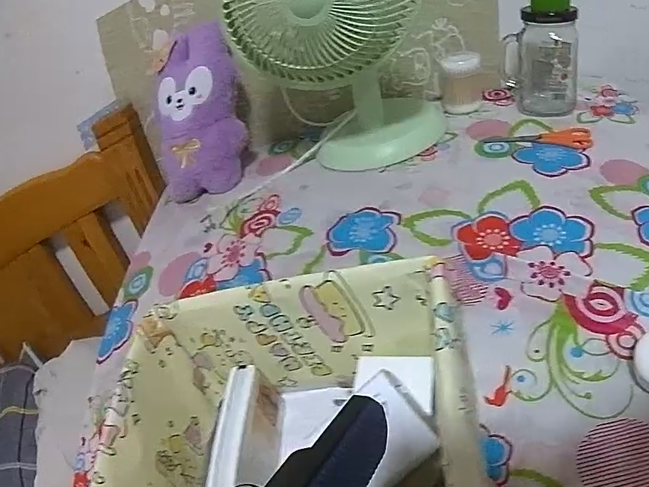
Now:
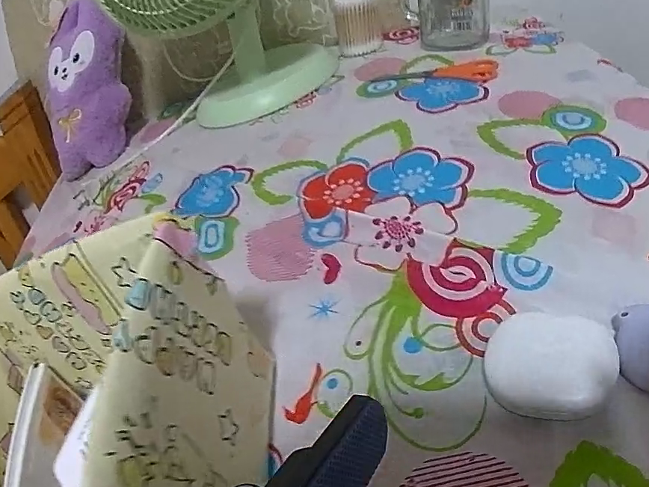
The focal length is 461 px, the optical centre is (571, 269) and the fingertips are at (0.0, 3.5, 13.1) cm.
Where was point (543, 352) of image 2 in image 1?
out of view
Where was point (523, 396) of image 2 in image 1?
out of view
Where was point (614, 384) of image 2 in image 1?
out of view
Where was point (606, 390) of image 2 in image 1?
out of view
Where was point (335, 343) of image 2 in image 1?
[518, 351]
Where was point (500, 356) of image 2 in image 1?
[642, 358]
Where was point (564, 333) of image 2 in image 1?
out of view
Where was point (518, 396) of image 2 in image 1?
out of view
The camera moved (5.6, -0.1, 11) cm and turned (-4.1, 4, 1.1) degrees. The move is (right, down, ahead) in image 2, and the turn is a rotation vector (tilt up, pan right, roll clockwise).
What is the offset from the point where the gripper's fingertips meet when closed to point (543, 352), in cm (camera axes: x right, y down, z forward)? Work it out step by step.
Match in image 1: out of view, so can't triangulate
Depth ≈ 18.3 cm
Right of the camera = (x − centre x) × depth ÷ focal length = (543 − 571) × 18.3 ÷ 461 = -1.1 cm
Down from the camera = (y − centre y) × depth ÷ focal length = (352 − 269) × 18.3 ÷ 461 = 3.3 cm
Offset = (right, down, depth) − fingertips = (-1.1, 3.3, 18.3) − (0.0, 3.5, 13.1) = (-1.1, -0.2, 5.2) cm
Would the fingertips close on that exact spot? no
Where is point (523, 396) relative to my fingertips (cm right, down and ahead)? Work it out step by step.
Match in image 1: out of view, so can't triangulate
Depth ≈ 17.2 cm
Right of the camera ≈ -1.9 cm
Down from the camera ≈ 4.9 cm
Offset = (right, down, depth) − fingertips = (-1.9, 4.9, 17.2) − (0.0, 3.5, 13.1) = (-1.9, 1.4, 4.1) cm
Would the fingertips close on that exact spot? no
